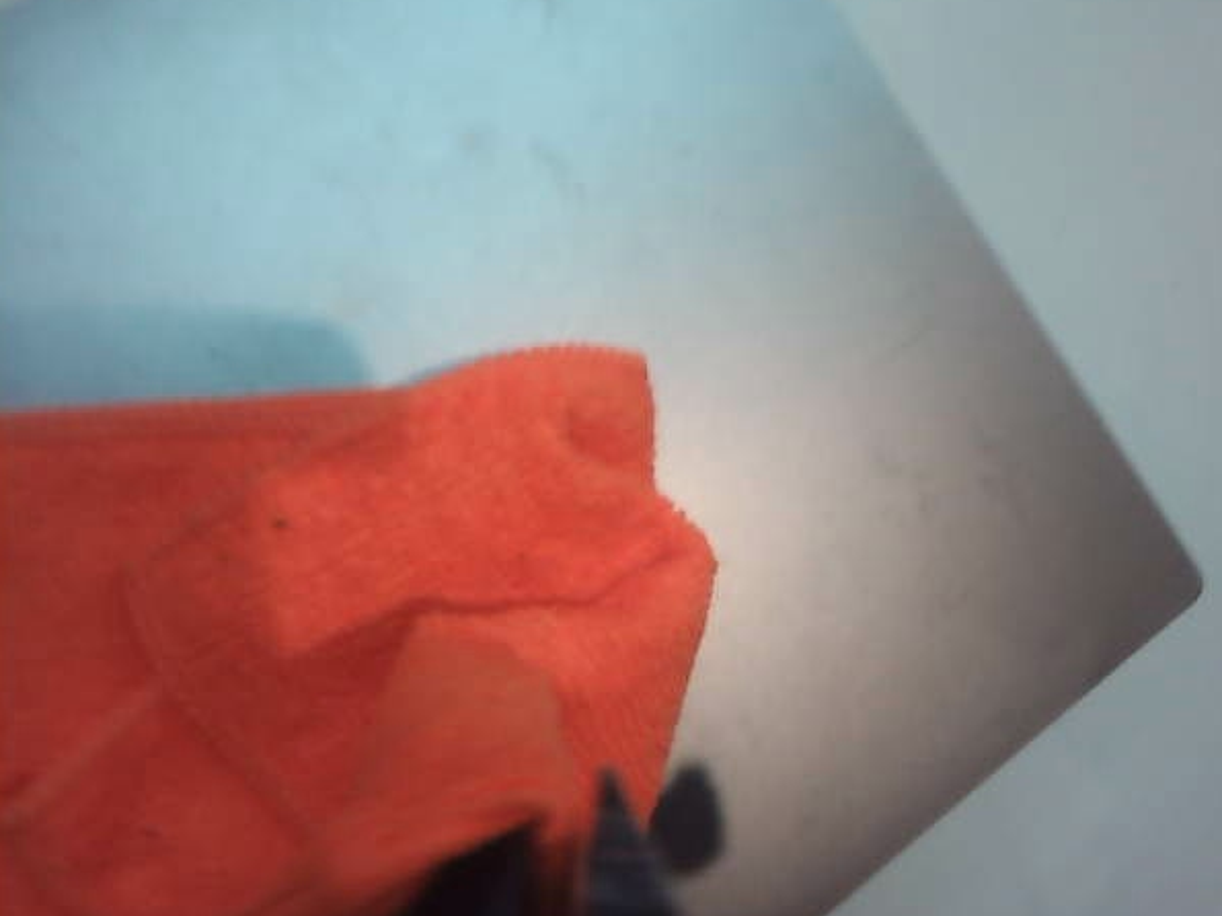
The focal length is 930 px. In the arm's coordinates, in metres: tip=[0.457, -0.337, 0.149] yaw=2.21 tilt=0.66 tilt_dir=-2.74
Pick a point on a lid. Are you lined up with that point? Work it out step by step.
Lid: at (906, 452)
Where the gripper would land if lowered straight down: (538, 727)
Gap right in the picture ≈ 0.077 m
Gap up in the picture ≈ 0.049 m
Picture right, in the arm's axes = (cos(yaw), sin(yaw)) = (cos(2.21), sin(2.21)) = (-0.597, 0.803)
Picture up, in the arm's axes = (-sin(yaw), cos(yaw)) = (-0.803, -0.597)
Move = gap right × picture right + gap up × picture up = 0.077 × (-0.597, 0.803) + 0.049 × (-0.803, -0.597) = (-0.085, 0.033) m
New position = tip + move = (0.457, -0.337) + (-0.085, 0.033) = (0.372, -0.304) m
Distance to move = √((-0.085)² + 0.033²) = 0.091 m
Lined up (within 0.02 m)? 0.091 ≥ 0.02, so no
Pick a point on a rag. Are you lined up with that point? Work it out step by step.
Rag: at (354, 594)
Where the gripper would land if lowered straight down: (538, 727)
Gap right in the picture ≈ -0.029 m
Gap up in the picture ≈ 0.018 m
Picture right, in the arm's axes = (cos(yaw), sin(yaw)) = (cos(2.21), sin(2.21)) = (-0.597, 0.803)
Picture up, in the arm's axes = (-sin(yaw), cos(yaw)) = (-0.803, -0.597)
Move = gap right × picture right + gap up × picture up = -0.029 × (-0.597, 0.803) + 0.018 × (-0.803, -0.597) = (0.003, -0.034) m
New position = tip + move = (0.457, -0.337) + (0.003, -0.034) = (0.460, -0.371) m
Distance to move = √(0.003² + (-0.034)²) = 0.034 m
Lined up (within 0.02 m)? 0.034 ≥ 0.02, so no
